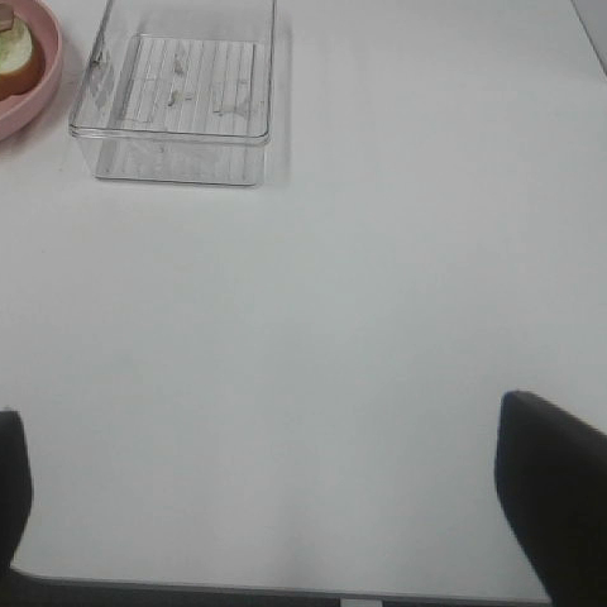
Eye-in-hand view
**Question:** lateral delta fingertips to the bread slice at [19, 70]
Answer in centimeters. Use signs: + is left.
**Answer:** 17.0

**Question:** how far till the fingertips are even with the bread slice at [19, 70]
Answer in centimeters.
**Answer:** 41.2

